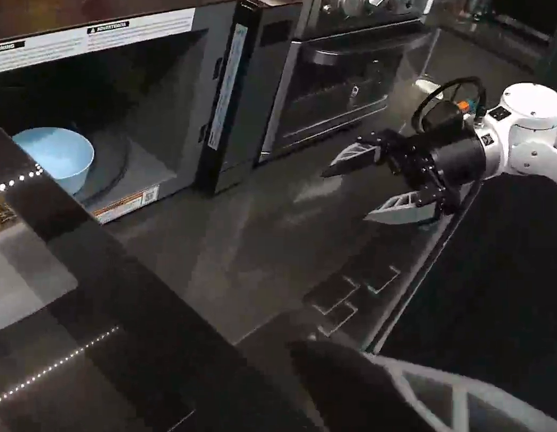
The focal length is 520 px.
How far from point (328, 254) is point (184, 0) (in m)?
0.411

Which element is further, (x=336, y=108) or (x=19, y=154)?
(x=336, y=108)

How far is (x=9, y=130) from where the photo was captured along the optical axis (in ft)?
2.325

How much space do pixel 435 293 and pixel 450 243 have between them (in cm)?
16.2

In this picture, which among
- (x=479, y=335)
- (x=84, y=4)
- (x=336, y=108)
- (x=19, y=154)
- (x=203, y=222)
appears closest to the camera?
(x=19, y=154)

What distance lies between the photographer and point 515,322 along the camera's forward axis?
1.366m

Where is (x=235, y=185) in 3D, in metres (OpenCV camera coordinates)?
(-0.062, -0.049, 0.852)

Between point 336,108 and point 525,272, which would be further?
point 525,272

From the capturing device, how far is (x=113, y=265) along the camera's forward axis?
0.258 m

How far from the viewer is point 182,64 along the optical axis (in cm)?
67.1

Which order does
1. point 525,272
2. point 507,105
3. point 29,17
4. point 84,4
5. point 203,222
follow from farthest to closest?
point 525,272 > point 203,222 > point 507,105 > point 84,4 > point 29,17

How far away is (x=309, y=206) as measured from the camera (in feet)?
2.861

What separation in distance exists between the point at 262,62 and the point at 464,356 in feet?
3.696

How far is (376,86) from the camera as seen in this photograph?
41.27 inches

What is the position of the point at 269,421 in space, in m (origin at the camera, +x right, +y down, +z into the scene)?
(-0.001, 0.089, 0.229)

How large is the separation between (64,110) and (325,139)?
0.506 m

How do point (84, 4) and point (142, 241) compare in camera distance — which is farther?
point (142, 241)

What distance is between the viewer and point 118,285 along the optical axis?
0.251 m

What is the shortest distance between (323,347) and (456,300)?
4.743 feet

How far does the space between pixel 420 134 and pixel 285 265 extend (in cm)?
24.2

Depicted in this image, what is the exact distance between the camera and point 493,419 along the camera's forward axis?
0.080 m

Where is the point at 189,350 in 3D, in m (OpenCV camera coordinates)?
(-0.038, 0.062, 0.238)

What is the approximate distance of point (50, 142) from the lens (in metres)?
0.650
